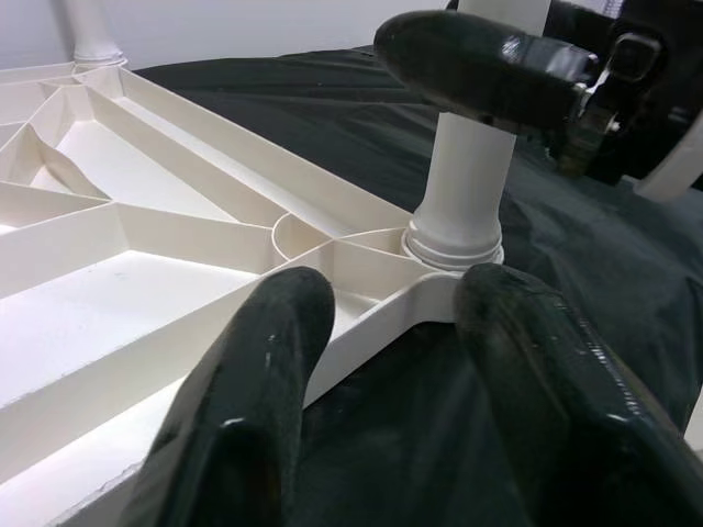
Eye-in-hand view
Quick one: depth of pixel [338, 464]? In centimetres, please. 16.5 centimetres, roughly.
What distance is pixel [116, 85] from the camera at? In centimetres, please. 44.7 centimetres.
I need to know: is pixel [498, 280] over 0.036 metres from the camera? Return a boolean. true
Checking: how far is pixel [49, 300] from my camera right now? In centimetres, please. It's about 21.4 centimetres away.
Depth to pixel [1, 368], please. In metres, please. I'd say 0.179 metres.
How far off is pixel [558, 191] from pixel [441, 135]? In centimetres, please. Straight line: 22.8 centimetres.
